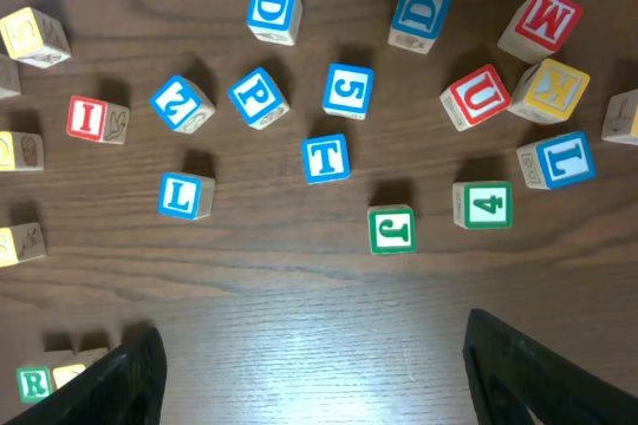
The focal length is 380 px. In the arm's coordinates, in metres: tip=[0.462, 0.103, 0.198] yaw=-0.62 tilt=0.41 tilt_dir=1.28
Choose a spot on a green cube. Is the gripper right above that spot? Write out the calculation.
Green cube: pixel (390, 218)
Going straight down, the gripper lands at: (340, 244)
Gap right in the picture ~ 0.035 m
Gap up in the picture ~ 0.023 m
Picture right, in the arm's axes = (cos(yaw), sin(yaw)) = (cos(-0.62), sin(-0.62)) = (0.814, -0.581)
Picture up, in the arm's axes = (-sin(yaw), cos(yaw)) = (0.581, 0.814)
Move = gap right * picture right + gap up * picture up = 0.035 * (0.814, -0.581) + 0.023 * (0.581, 0.814) = (0.042, -0.002) m
Goal = tip + move = (0.462, 0.103) + (0.042, -0.002) = (0.504, 0.101) m
Distance to move = sqrt(0.042**2 + (-0.002)**2) = 0.042 m
Lined up (within 0.02 m)? 0.042 >= 0.02, so no
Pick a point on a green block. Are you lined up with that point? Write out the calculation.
Green block: pixel (32, 377)
Going straight down, the gripper lands at: (340, 244)
Gap right in the picture ~ -0.248 m
Gap up in the picture ~ -0.113 m
Picture right, in the arm's axes = (cos(yaw), sin(yaw)) = (cos(-0.62), sin(-0.62)) = (0.814, -0.581)
Picture up, in the arm's axes = (-sin(yaw), cos(yaw)) = (0.581, 0.814)
Move = gap right * picture right + gap up * picture up = -0.248 * (0.814, -0.581) + (-0.113) * (0.581, 0.814) = (-0.268, 0.052) m
Goal = tip + move = (0.462, 0.103) + (-0.268, 0.052) = (0.194, 0.155) m
Distance to move = sqrt((-0.268)**2 + 0.052**2) = 0.273 m
Lined up (within 0.02 m)? 0.273 >= 0.02, so no
